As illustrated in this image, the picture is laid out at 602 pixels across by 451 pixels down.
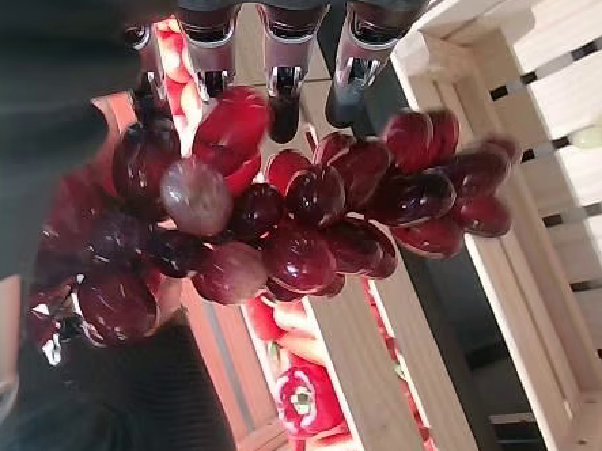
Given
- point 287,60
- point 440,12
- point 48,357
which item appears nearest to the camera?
point 48,357

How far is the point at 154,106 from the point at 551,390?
18.03 inches

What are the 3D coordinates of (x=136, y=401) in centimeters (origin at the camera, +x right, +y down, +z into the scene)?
(-5.2, 5.6, 13.1)

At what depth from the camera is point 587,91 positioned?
46.6 cm

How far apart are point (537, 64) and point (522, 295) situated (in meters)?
0.239

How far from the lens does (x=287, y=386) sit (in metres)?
0.493

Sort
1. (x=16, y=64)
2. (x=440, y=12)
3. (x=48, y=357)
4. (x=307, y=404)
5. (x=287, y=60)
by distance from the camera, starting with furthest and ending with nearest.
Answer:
(x=307, y=404) > (x=440, y=12) > (x=287, y=60) > (x=48, y=357) > (x=16, y=64)

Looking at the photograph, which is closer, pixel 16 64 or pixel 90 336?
pixel 16 64

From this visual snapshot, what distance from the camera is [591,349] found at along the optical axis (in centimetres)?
49.8

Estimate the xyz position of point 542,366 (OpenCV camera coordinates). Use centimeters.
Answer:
(23.4, 13.8, 44.2)

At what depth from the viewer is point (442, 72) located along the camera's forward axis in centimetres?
45.0

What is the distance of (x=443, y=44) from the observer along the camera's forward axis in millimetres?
441

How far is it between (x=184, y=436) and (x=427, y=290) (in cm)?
35.0

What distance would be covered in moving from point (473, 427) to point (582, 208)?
25.2 centimetres

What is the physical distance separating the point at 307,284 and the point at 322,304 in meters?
0.234

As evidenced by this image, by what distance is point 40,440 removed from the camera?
0.108m

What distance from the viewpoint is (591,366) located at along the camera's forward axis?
496mm

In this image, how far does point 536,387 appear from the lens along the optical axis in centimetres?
41.5

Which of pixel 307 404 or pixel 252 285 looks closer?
pixel 252 285

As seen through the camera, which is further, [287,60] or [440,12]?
[440,12]

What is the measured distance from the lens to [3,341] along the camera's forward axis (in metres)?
0.063

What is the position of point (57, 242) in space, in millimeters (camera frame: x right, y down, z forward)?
(-76, 5, 128)

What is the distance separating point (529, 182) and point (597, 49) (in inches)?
5.38
